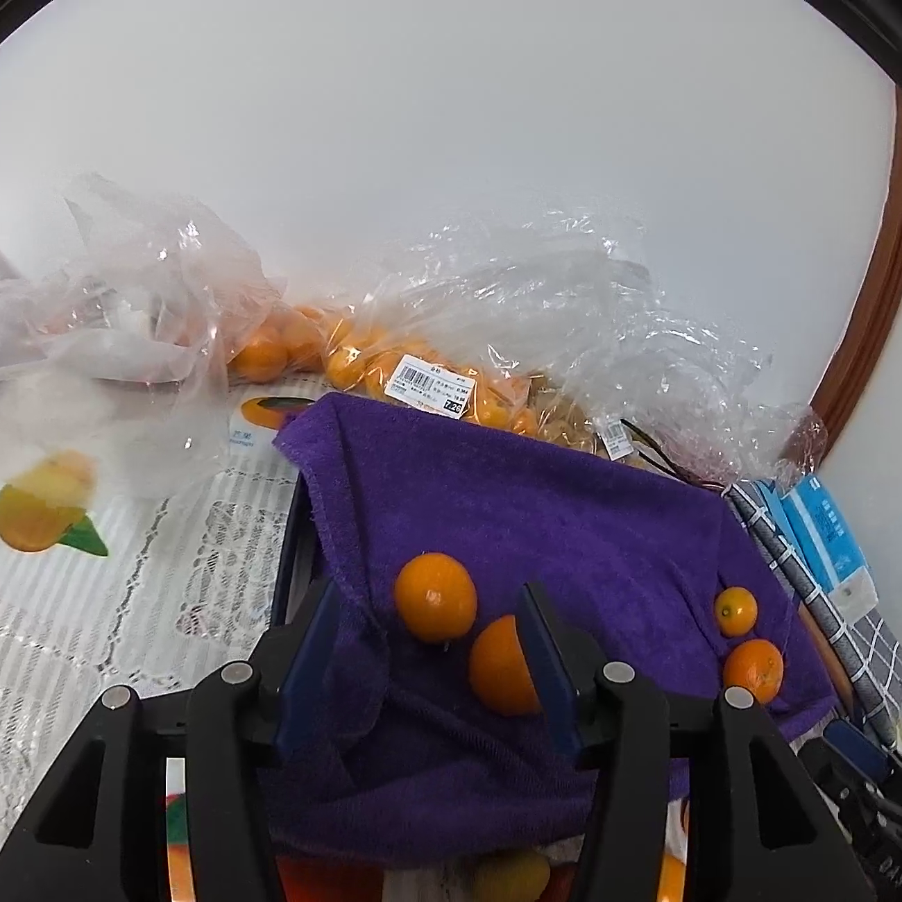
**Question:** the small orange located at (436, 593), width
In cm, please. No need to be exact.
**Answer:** 3 cm

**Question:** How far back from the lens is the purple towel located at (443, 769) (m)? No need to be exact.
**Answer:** 0.11 m

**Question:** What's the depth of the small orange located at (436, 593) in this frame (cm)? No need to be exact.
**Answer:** 15 cm

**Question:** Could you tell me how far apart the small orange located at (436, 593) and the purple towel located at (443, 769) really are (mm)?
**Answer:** 64 mm

